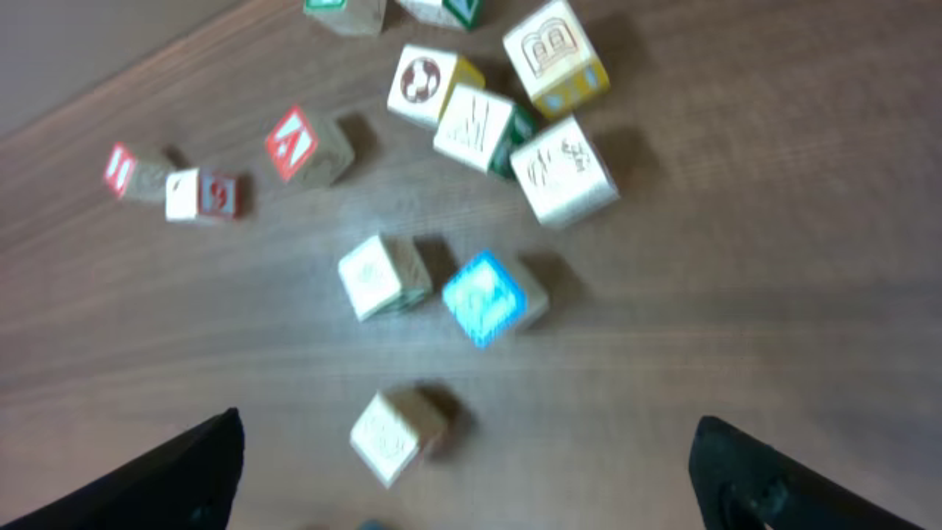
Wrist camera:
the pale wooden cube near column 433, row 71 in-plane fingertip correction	1.6 centimetres to the left; 6.1 centimetres up
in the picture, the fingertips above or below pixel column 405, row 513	Above
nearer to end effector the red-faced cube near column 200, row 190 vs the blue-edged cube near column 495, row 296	The blue-edged cube
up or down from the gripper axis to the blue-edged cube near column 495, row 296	Down
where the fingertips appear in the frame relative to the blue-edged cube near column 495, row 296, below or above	Below
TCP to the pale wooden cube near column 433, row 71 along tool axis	16.1 centimetres
